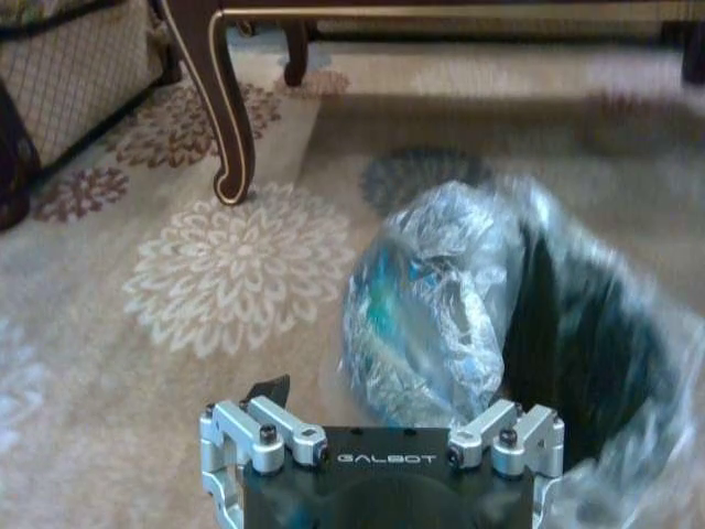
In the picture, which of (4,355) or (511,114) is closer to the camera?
(4,355)

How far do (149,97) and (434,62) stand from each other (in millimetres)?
1145

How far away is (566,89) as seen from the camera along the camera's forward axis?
1303 millimetres

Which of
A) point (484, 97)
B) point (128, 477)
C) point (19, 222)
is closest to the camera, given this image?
point (128, 477)

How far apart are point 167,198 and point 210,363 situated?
467 millimetres

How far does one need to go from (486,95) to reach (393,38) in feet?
2.40

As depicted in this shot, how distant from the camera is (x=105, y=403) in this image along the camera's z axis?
50.7cm

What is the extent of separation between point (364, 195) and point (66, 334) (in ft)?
2.02

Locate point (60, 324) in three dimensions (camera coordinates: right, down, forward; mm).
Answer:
(-512, 75, 611)

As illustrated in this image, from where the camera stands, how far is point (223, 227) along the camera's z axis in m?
0.80

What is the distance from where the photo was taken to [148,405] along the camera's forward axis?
1.658ft

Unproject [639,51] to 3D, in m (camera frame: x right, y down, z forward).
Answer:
(1.273, -0.728, 1.598)

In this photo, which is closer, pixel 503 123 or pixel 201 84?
pixel 201 84

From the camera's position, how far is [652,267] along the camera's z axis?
2.253ft

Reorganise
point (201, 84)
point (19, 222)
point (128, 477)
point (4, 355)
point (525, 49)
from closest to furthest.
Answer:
point (128, 477) < point (4, 355) < point (201, 84) < point (19, 222) < point (525, 49)

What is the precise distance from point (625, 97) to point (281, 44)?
1.44m

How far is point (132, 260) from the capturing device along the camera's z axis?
724mm

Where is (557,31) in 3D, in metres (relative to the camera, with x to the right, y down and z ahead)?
(0.966, -0.848, 1.704)

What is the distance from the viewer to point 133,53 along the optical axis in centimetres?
116.9

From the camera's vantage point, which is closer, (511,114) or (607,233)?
(607,233)

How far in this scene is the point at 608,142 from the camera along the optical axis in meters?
1.02

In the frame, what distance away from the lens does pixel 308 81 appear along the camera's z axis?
1397 mm

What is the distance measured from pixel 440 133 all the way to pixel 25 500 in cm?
105.1
